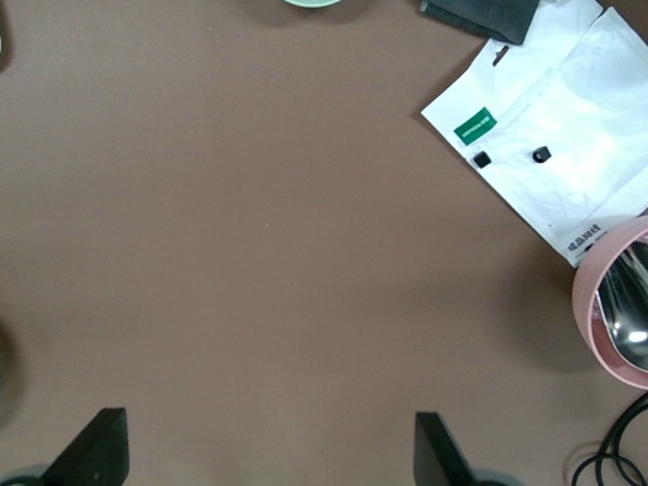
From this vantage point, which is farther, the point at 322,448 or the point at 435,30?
the point at 322,448

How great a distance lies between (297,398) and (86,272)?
0.299 meters

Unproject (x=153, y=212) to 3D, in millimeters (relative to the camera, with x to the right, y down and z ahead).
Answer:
(-192, -34, 544)

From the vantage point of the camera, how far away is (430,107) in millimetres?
522

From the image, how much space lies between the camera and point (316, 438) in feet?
2.091

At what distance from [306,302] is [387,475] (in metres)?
0.276

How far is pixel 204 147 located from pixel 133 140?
77 mm

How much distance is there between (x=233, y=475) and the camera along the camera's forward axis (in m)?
0.646

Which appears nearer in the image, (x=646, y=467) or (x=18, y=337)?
(x=18, y=337)

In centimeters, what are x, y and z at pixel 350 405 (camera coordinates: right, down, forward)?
(3.4, 20.9, 62.7)

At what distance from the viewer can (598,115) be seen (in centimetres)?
53.6

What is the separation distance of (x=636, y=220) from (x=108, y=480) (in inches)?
22.53

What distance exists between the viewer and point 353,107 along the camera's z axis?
526 mm

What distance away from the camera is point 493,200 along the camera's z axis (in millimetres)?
562

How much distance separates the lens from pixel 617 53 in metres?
0.520

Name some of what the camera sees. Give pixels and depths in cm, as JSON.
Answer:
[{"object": "pink bowl", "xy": [608, 342], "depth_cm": 54.4}]

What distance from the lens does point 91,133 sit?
517 mm

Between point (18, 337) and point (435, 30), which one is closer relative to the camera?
point (435, 30)
